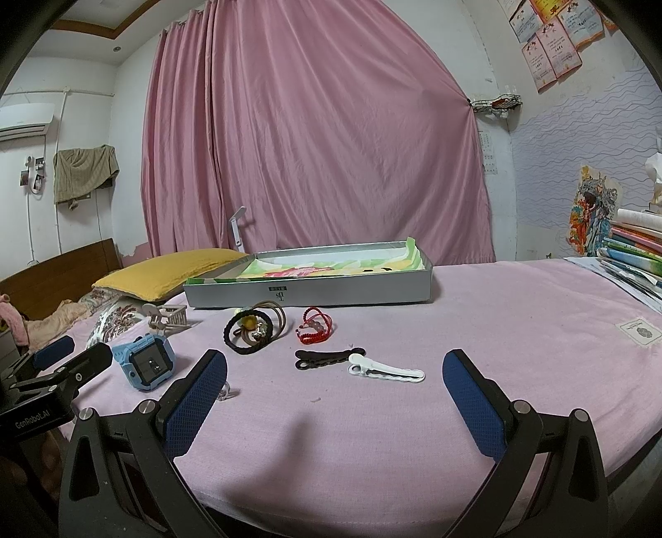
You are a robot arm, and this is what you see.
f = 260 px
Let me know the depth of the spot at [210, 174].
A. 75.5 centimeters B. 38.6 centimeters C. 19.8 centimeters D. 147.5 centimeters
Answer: D
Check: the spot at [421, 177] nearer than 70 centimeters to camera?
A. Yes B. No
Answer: B
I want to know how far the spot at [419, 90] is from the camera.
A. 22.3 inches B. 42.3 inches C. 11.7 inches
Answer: B
